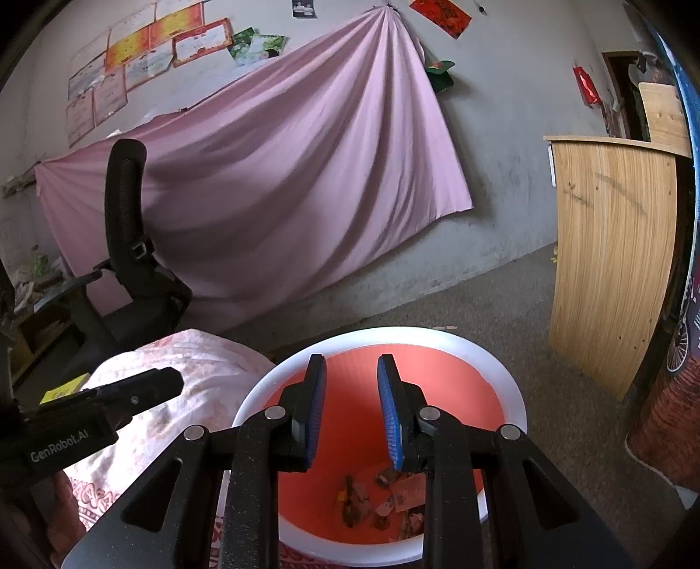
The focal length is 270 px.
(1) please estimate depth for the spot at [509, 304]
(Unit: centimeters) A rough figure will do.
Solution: approx. 109 centimeters
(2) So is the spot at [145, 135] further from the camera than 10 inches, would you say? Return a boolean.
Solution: true
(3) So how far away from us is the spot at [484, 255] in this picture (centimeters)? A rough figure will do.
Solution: approx. 134 centimeters
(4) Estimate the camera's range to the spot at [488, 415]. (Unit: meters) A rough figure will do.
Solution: approx. 0.22 meters
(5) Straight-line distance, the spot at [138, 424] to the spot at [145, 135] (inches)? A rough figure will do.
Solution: approx. 42 inches
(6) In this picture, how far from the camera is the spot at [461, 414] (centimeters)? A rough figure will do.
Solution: approx. 28 centimeters
